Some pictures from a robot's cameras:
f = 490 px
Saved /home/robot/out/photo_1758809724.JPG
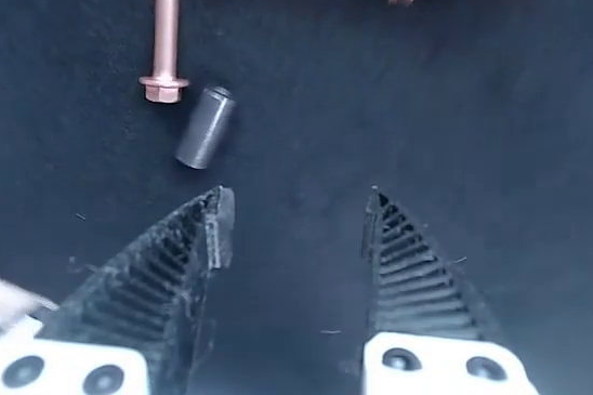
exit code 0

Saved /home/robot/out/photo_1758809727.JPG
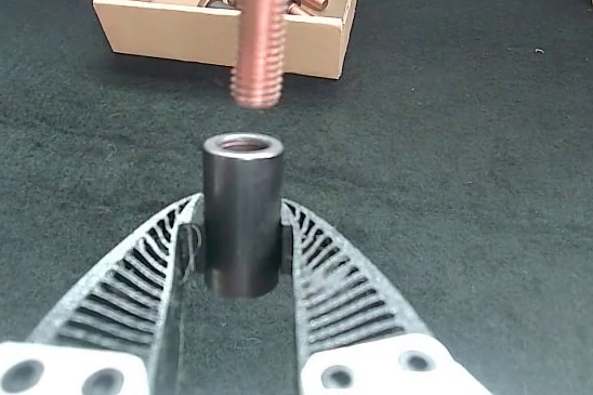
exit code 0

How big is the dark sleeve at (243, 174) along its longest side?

About 4.0 centimeters.

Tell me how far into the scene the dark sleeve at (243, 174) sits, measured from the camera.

About 11.2 centimeters.

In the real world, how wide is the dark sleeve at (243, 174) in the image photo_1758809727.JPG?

About 1.9 centimeters.

